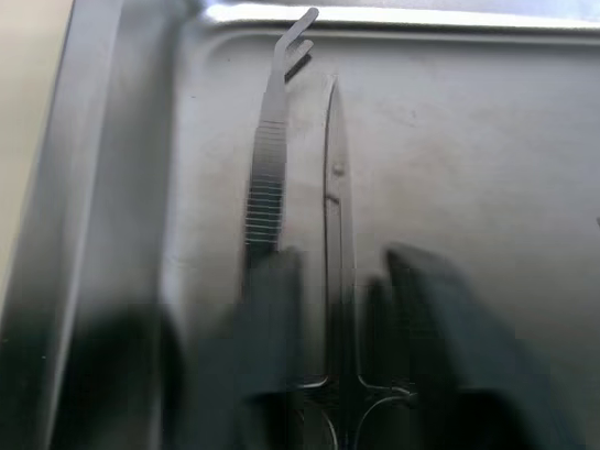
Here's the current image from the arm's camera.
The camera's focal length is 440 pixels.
The real-world distance between the forceps @ (265, 173) and pixel (397, 163) is approximately 39 millimeters.
Measured from the camera, pixel (400, 68) is 145 millimeters away.
Looking through the camera, the forceps @ (265, 173) are about 123 millimeters away.
The straight-line distance between pixel (265, 3) and pixel (198, 261) is 91 millimeters.
Comparing pixel (198, 261) with pixel (265, 3), the nearer to the camera is pixel (198, 261).
The photo places pixel (453, 174) at a depth of 126 millimeters.
The range from the camera to pixel (397, 163) is 127 millimeters.
Relative to the camera, pixel (346, 277) sits at a depth of 108 millimeters.
